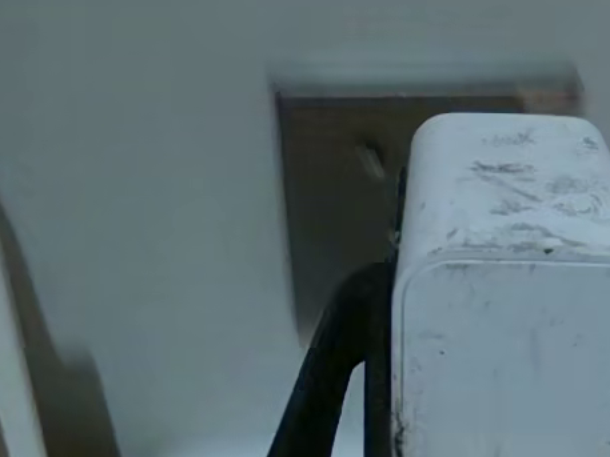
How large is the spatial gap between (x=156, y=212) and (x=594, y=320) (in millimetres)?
207

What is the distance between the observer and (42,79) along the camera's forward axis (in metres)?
0.258

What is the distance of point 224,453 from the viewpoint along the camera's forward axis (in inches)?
13.43

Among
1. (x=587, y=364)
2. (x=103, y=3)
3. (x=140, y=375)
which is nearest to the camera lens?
(x=587, y=364)

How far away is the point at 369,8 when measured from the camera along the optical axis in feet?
0.781

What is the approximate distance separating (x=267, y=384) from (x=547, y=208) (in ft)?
0.783

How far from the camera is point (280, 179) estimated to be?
0.271 m

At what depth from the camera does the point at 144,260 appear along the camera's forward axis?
293 mm

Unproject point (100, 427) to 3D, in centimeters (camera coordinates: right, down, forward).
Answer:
(-7.8, 7.8, 34.2)

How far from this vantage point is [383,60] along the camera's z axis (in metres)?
0.245

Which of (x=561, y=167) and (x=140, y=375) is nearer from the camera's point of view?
(x=561, y=167)

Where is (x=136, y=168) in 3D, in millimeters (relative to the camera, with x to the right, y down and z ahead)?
(-49, -17, 273)

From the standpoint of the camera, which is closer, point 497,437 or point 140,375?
point 497,437

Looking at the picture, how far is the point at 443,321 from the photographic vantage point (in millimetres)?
92

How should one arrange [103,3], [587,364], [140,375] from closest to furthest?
[587,364], [103,3], [140,375]

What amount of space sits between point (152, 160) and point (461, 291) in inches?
7.55

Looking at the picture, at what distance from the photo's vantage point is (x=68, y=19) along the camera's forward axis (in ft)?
0.812

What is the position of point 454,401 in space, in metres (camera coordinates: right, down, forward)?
(0.017, 0.020, 0.096)

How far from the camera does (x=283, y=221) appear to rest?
280mm

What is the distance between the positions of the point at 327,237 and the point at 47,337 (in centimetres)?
11.2
